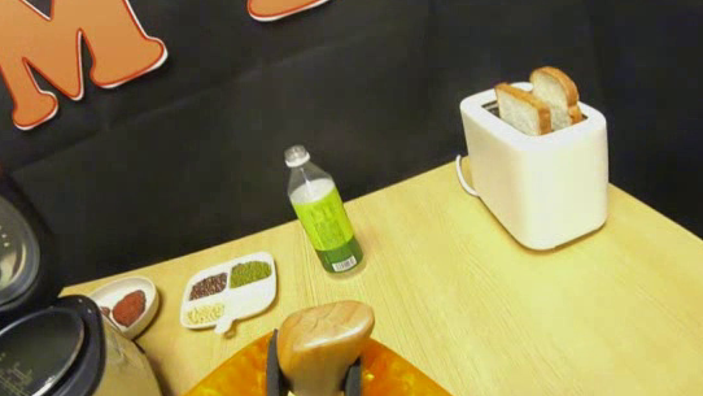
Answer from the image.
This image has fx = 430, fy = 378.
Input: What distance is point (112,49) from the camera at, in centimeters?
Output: It's about 57.3 cm away.
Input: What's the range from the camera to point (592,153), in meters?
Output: Estimated at 0.377 m.
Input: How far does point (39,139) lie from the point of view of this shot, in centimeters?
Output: 62.1 cm from the camera.
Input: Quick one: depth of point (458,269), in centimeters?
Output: 49.4 cm or so.
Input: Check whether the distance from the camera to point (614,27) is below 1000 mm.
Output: Yes.
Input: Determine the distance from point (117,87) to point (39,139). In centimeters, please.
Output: Around 21.7 cm, point to point.
